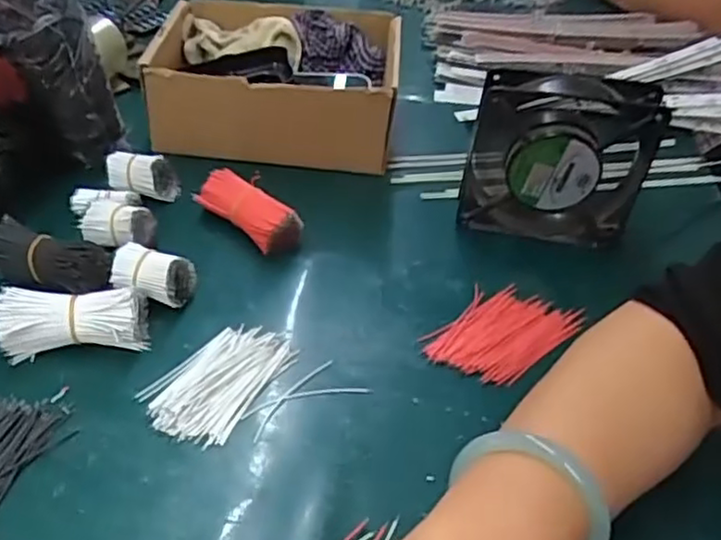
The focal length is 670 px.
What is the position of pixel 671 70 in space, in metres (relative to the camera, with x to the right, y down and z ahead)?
(0.302, -0.197, 0.734)

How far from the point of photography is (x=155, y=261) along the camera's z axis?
0.44m

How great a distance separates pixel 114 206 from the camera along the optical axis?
47.9cm

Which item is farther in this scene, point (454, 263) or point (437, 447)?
point (454, 263)

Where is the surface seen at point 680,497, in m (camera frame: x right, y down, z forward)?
(0.162, 0.118, 0.377)

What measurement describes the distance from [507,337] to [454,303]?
0.04 metres

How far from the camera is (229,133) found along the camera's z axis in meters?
0.57

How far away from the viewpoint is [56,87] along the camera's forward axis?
19.48 inches

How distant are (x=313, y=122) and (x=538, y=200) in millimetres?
185

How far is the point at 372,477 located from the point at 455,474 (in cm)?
6.8

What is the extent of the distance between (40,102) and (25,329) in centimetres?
21.1

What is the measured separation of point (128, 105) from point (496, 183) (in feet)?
1.21

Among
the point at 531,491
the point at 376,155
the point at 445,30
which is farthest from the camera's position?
the point at 445,30

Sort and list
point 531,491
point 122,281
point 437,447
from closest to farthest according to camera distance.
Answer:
point 531,491, point 437,447, point 122,281

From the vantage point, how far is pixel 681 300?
1.193ft

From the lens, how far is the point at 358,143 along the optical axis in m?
0.58

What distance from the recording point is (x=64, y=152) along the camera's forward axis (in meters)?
0.54

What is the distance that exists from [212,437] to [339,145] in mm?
296

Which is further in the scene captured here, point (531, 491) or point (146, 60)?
point (146, 60)

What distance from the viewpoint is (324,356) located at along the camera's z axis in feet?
1.41

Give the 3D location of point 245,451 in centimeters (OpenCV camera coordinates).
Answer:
(-6.4, 10.1, 36.5)

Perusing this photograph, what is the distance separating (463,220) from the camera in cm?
55.3
